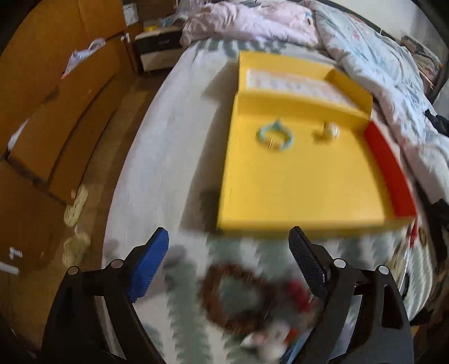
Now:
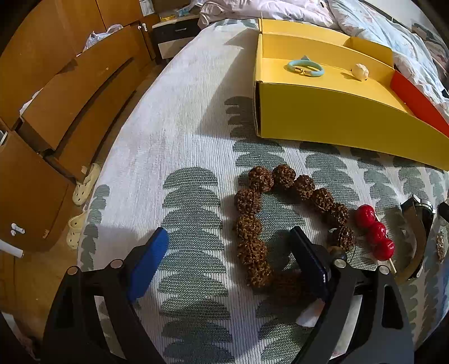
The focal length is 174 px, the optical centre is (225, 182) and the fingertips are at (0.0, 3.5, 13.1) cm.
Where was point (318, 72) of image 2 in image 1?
[287, 144]
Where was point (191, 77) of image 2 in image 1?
[170, 146]
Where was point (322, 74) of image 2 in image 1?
[291, 145]
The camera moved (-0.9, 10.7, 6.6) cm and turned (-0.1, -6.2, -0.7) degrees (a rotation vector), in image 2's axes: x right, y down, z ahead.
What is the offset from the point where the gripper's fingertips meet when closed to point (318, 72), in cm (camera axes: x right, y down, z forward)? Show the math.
In image 1: (287, 144)
Lens distortion: too large to triangulate
Estimated depth ≈ 20.1 cm
Right of the camera ≈ 14.5 cm
Down from the camera ≈ -17.1 cm
Offset = (right, down, depth) - fingertips = (14.5, -17.1, 20.1) - (0.0, 3.5, 13.1) = (14.5, -20.6, 7.0) cm
Between the fingers? no
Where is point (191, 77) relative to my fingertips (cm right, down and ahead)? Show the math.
In image 1: (170, 146)
Lens distortion: too large to triangulate
Estimated depth ≈ 23.4 cm
Right of the camera ≈ -5.3 cm
Down from the camera ≈ -16.6 cm
Offset = (right, down, depth) - fingertips = (-5.3, -16.6, 23.4) - (0.0, 3.5, 13.1) = (-5.3, -20.1, 10.3) cm
Between the fingers? no
